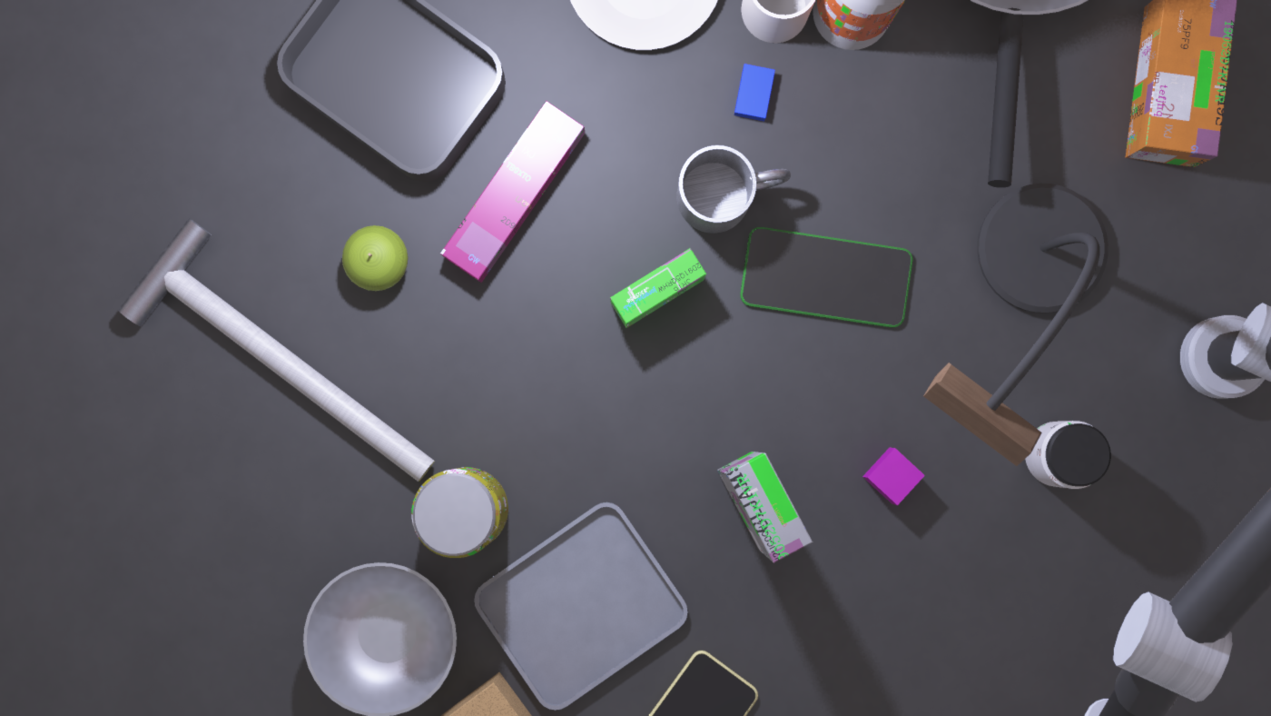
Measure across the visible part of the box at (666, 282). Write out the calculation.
Real size ≈ 8.8 cm
Endpoints: (618, 313), (699, 262)
Apparent size = √((699 − 618)² + (313 − 262)²) = 96 px
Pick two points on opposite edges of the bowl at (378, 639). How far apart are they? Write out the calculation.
Real size ≈ 14.2 cm
Endpoints: (303, 639), (456, 639)
Apparent size = 456 − 303 = 153 px
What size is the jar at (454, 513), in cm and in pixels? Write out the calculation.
Real size ≈ 8.9 cm
Endpoints: (414, 527), (506, 497)
Apparent size = √((506 − 414)² + (527 − 497)²) = 97 px
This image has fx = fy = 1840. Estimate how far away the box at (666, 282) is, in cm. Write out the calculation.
Depth = focal length × real size / apparent size = 1840 × 8.8 / 96 = 168.7 cm
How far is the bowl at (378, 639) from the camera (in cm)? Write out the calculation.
Depth = focal length × real size / apparent size = 1840 × 14.2 / 153 = 170.8 cm
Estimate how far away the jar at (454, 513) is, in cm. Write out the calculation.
Depth = focal length × real size / apparent size = 1840 × 8.9 / 97 = 168.8 cm
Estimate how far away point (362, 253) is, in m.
1.719
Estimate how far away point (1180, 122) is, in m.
1.711
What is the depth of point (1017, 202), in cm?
176.1
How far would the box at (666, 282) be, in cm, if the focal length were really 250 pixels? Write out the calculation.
Depth = focal length × real size / apparent size = 250 × 8.8 / 96 = 22.9 cm
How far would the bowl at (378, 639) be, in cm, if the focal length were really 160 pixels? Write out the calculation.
Depth = focal length × real size / apparent size = 160 × 14.2 / 153 = 14.8 cm
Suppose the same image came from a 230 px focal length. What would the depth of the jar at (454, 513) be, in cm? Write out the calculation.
Depth = focal length × real size / apparent size = 230 × 8.9 / 97 = 21.1 cm
